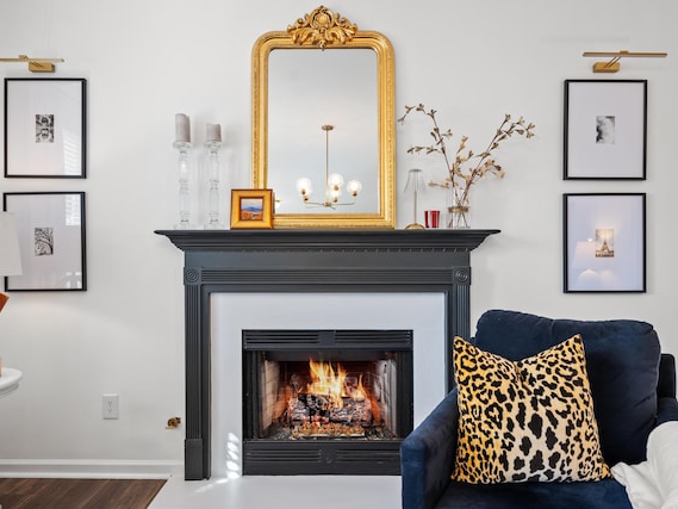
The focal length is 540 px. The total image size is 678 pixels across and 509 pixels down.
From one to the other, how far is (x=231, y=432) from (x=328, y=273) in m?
0.91

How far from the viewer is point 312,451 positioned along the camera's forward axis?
2.65 m

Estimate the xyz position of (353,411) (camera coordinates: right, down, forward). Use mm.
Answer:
(73, 812, 2793)

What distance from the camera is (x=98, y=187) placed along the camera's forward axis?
2703 millimetres

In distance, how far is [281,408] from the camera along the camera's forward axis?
280 cm

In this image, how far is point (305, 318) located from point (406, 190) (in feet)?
2.68

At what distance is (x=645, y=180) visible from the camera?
9.05 ft

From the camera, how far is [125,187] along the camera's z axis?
8.89 feet

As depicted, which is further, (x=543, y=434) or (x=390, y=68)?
(x=390, y=68)

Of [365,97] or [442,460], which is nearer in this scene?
[442,460]

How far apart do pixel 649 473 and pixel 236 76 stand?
2363 millimetres

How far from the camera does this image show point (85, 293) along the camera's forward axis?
271cm

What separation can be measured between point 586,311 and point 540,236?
0.45m

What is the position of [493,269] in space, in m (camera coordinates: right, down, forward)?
(0.78, 0.08, 2.74)

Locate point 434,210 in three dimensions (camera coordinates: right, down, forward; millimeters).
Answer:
(479, -222, 2731)

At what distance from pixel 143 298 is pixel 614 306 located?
238 cm

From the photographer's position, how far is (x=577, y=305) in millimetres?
2751

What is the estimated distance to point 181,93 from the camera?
8.87 ft

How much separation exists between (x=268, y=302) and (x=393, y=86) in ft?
4.08

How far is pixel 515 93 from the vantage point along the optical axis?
2728mm
